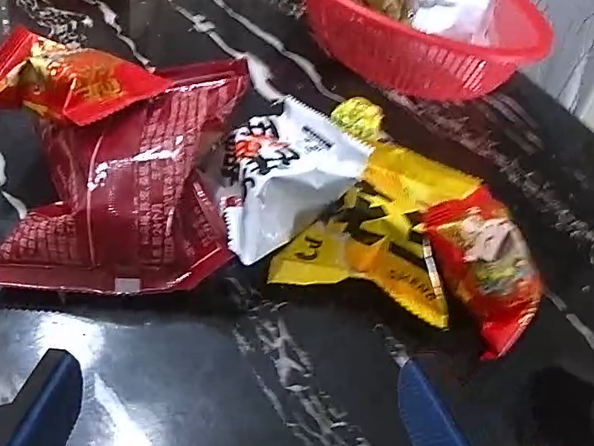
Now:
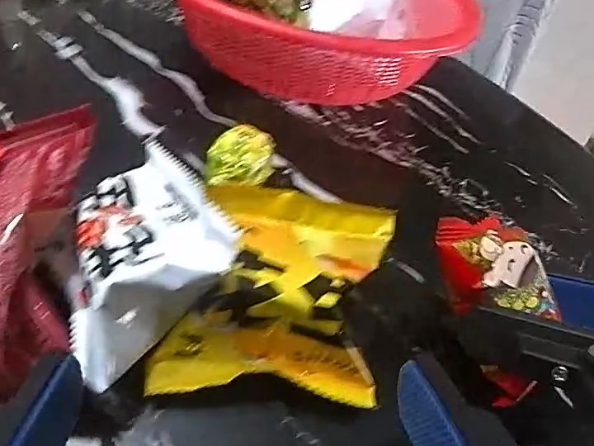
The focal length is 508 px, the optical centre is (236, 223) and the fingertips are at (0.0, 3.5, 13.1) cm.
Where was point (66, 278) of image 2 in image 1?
[214, 189]
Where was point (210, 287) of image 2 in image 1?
[337, 199]
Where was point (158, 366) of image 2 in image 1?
[283, 263]
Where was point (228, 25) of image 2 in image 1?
[349, 17]
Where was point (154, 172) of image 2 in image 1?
[293, 117]
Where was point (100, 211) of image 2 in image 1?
[252, 136]
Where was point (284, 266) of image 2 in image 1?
[392, 198]
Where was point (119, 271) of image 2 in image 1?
[275, 171]
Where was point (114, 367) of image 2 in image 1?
[256, 249]
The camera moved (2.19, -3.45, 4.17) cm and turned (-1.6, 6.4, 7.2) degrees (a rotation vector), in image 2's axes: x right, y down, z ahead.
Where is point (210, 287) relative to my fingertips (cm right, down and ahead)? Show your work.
Match in image 1: (337, 199)
Lens distortion: small
Without the rotation = (337, 199) rotated by (1.6, -6.4, -7.2) degrees = (275, 176)
Disparity in y = 176 - 287 = -111 px
Pixels from centre = 176 - 223 = -47 px
Depth = (focal length × move down - pixels from centre × move ahead) / disparity = (508 × (-3.45) - (-47) × 4.17) / (-111) = (-1752.6 - (-195.99)) / (-111) = -1556.61 / (-111) = 14.0 cm
Right of the camera = (x - centre x) × depth / focal length = (210 - 236) × 14.0 / 508 = -0.7 cm
Down from the camera = (y - centre y) × depth / focal length = (287 - 223) × 14.0 / 508 = 1.8 cm
Offset = (right, down, depth) - fingertips = (-0.7, 1.8, 14.0) - (0.0, 3.5, 13.1) = (-0.7, -1.7, 0.9) cm
Is that point where the fingertips would close? maybe
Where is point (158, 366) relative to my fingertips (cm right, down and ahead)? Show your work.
Match in image 1: (283, 263)
Lens distortion: small
Without the rotation = (283, 263) rotated by (1.6, -6.4, -7.2) degrees = (230, 246)
Disparity in y = 246 - 366 = -120 px
Pixels from centre = 246 - 223 = 23 px
Depth = (focal length × move down - pixels from centre × move ahead) / disparity = (508 × (-3.45) - 23 × 4.17) / (-120) = (-1752.6 - 95.91) / (-120) = -1848.51 / (-120) = 15.4 cm
Right of the camera ≈ -2.4 cm
Down from the camera ≈ 4.5 cm
Offset = (right, down, depth) - fingertips = (-2.4, 4.5, 15.4) - (0.0, 3.5, 13.1) = (-2.4, 1.0, 2.3) cm
Is that point where the fingertips would close? no
